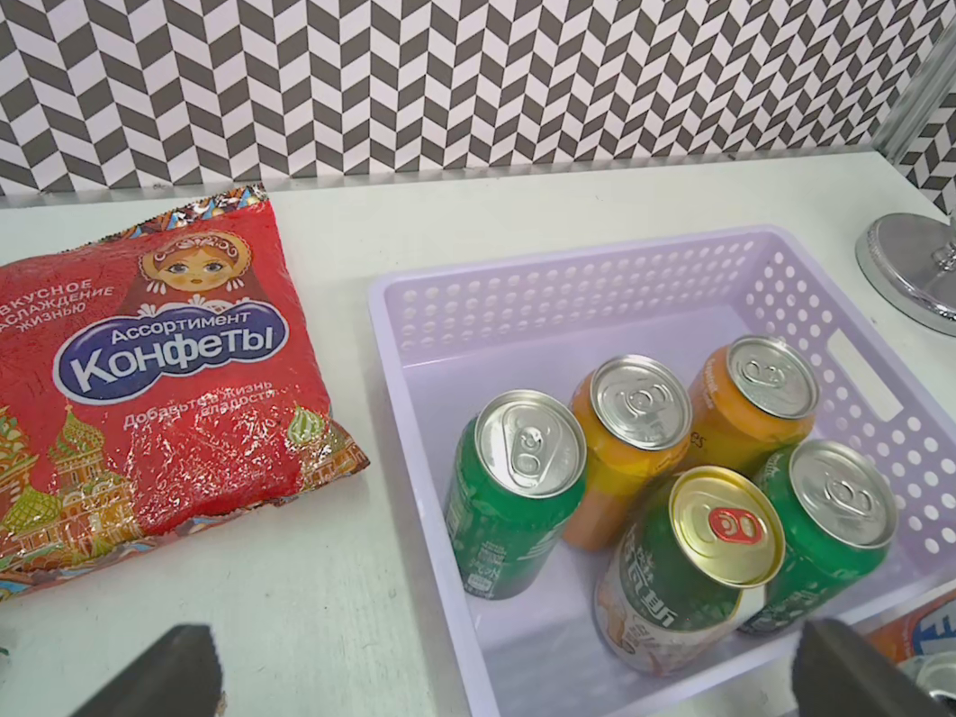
(1) what length is the gold-topped can @ (704, 538)
(in centimetres)
Solution: 11.3 cm
(2) between the gold-topped can @ (704, 538) and the lavender basket which is further from camera
Solution: the lavender basket
(3) Guess how far the red candy bag is from the lens. (in centimetres)
Solution: 33.8 cm
